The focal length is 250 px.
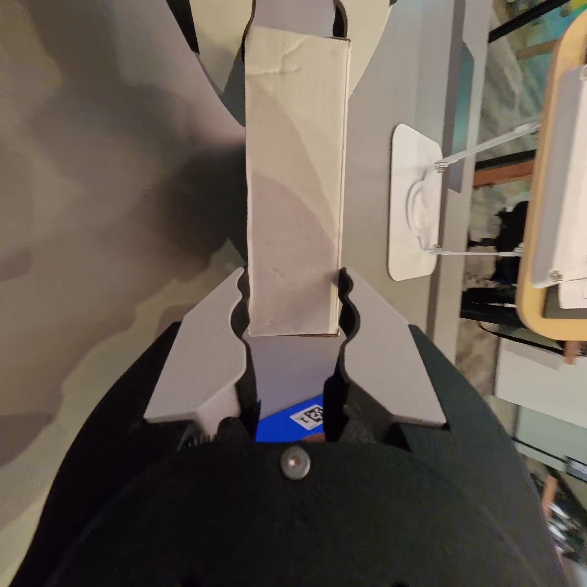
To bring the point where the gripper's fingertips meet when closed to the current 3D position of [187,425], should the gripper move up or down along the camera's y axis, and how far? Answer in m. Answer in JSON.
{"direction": "down", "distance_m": 0.047}

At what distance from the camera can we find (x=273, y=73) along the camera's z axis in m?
0.119

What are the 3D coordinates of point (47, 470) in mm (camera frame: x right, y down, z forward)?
(-155, 112, 155)

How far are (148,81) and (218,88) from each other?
0.066 m

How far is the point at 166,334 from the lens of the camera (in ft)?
0.282

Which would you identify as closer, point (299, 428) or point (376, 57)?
point (299, 428)

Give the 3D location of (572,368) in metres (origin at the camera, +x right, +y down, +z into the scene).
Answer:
(3.633, 0.980, 3.204)

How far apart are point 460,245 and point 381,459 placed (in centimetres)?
64.3

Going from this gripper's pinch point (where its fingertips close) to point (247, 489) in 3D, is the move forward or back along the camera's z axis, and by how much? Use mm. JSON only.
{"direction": "back", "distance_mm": 107}

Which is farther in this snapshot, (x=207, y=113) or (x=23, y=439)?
(x=207, y=113)

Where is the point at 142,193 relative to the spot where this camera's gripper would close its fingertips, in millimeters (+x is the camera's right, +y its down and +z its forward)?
(-105, -55, 18)

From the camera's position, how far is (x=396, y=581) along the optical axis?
0.037 m

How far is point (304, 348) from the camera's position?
0.286m

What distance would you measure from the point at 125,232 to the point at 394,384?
18.5cm

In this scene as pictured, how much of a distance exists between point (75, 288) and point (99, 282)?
0.48 inches

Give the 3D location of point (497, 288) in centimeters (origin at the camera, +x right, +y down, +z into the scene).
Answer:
(172.0, -4.3, 207.6)

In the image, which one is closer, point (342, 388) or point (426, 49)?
point (342, 388)

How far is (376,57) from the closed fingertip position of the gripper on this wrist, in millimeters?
336

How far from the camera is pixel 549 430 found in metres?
3.686

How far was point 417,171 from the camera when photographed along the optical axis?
39.3cm

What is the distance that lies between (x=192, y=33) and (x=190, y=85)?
81 millimetres

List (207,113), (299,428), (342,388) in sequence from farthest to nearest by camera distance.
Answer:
(299,428) > (207,113) > (342,388)

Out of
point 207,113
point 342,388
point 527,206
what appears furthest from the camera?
point 527,206

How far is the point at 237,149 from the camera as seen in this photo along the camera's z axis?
0.209m

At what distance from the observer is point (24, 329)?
0.142 metres

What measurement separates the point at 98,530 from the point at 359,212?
338 millimetres

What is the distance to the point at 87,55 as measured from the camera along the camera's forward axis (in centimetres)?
14.5
